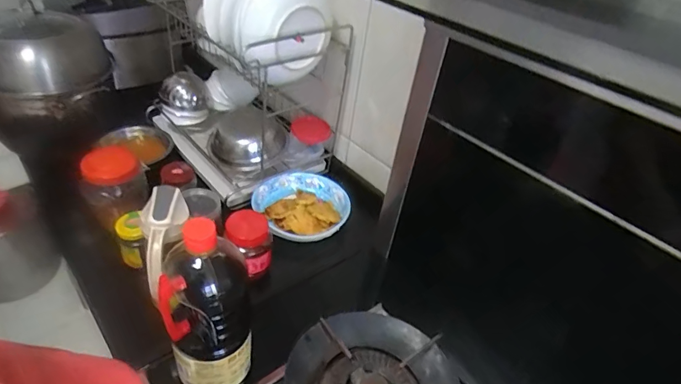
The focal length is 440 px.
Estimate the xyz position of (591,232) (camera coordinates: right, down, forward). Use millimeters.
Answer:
(391, 65, 722)

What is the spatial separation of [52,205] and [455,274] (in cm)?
123.8

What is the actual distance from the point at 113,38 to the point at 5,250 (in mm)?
862

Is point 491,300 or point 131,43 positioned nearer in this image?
point 491,300

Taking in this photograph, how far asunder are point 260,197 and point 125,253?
0.954 feet

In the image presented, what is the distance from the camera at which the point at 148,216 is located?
575 millimetres

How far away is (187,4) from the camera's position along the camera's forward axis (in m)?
1.082

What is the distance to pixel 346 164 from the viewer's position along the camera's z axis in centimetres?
101.5

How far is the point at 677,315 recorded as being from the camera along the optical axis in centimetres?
66.7

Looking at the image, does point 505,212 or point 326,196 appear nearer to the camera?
point 505,212

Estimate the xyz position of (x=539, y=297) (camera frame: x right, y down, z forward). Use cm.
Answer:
(32.9, 17.6, 75.3)

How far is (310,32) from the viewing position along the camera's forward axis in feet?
2.540

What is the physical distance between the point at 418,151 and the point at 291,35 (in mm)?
294

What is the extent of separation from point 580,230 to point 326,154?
508 millimetres

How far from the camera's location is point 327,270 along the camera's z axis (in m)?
0.800

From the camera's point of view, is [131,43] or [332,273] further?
[131,43]

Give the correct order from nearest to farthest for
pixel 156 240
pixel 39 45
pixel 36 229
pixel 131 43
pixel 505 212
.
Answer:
pixel 156 240
pixel 505 212
pixel 39 45
pixel 131 43
pixel 36 229

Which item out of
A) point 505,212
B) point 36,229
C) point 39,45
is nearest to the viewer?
point 505,212

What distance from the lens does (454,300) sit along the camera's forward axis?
2.608 feet

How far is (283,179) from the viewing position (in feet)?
3.065

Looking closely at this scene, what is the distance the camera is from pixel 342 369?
0.626 meters

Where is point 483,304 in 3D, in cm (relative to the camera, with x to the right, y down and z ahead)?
(24.7, 19.6, 77.9)

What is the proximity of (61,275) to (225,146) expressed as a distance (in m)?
0.958
